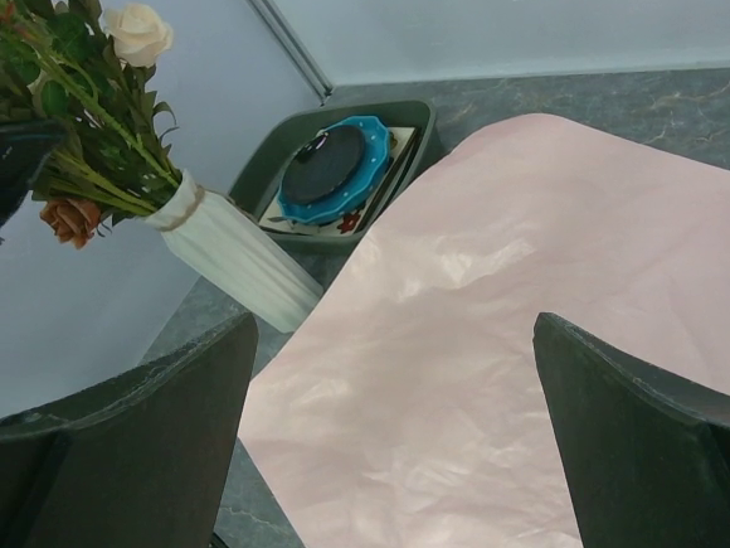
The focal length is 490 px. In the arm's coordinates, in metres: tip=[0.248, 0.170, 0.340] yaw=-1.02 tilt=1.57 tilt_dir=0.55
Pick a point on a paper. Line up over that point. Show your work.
Paper: at (395, 428)
Going straight down, the gripper lands at: (593, 529)
Offset right in the picture ≈ -0.167 m
Offset up in the picture ≈ 0.107 m
Picture right, in the arm's axes = (cos(yaw), sin(yaw)) = (cos(-1.02), sin(-1.02)) = (0.523, -0.852)
Picture up, in the arm's axes = (-sin(yaw), cos(yaw)) = (0.852, 0.523)
Move = offset right × picture right + offset up × picture up = -0.167 × (0.523, -0.852) + 0.107 × (0.852, 0.523) = (0.004, 0.198) m
New position = tip + move = (0.248, 0.170) + (0.004, 0.198) = (0.252, 0.368) m
Length of the move = √(0.004² + 0.198²) = 0.198 m
Lined up before moving (within 0.02 m)? 0.198 ≥ 0.02, so no
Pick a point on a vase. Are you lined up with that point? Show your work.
Vase: at (208, 233)
Going straight down, the gripper lands at: (593, 529)
Offset right in the picture ≈ -0.285 m
Offset up in the picture ≈ 0.268 m
Picture right, in the arm's axes = (cos(yaw), sin(yaw)) = (cos(-1.02), sin(-1.02)) = (0.523, -0.852)
Picture up, in the arm's axes = (-sin(yaw), cos(yaw)) = (0.852, 0.523)
Move = offset right × picture right + offset up × picture up = -0.285 × (0.523, -0.852) + 0.268 × (0.852, 0.523) = (0.079, 0.383) m
New position = tip + move = (0.248, 0.170) + (0.079, 0.383) = (0.327, 0.553) m
Length of the move = √(0.079² + 0.383²) = 0.391 m
Lined up (within 0.02 m)? 0.391 ≥ 0.02, so no
